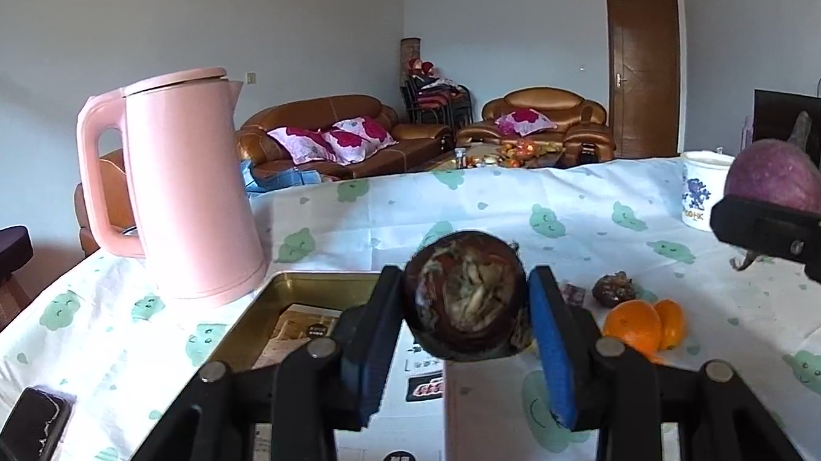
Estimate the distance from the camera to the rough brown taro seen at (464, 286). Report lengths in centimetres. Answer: Close to 10.3 cm.
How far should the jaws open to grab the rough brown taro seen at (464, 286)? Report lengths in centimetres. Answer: 3.7 cm wide.
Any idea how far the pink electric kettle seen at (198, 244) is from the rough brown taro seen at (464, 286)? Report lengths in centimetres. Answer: My estimate is 31.8 cm.
